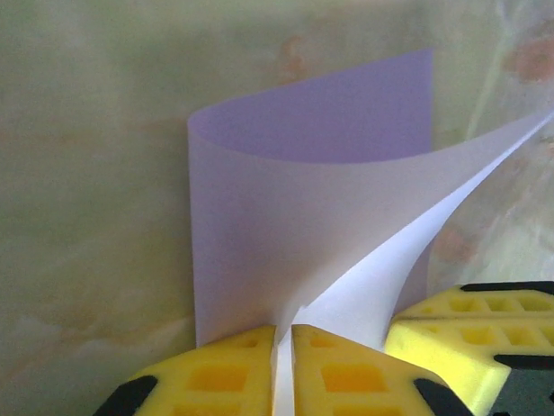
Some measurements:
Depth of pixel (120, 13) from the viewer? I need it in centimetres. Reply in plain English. Pixel (120, 13) sits about 5.4 cm away.
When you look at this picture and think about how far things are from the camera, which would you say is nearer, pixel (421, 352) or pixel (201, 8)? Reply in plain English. The nearer one is pixel (201, 8).
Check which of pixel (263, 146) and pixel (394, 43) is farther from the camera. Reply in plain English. It's pixel (394, 43).
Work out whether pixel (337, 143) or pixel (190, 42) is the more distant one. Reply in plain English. Pixel (337, 143), it's more distant.
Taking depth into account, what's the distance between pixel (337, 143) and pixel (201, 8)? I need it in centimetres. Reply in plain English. Around 4.5 cm, point to point.
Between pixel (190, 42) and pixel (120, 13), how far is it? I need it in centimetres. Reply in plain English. ~1.2 cm
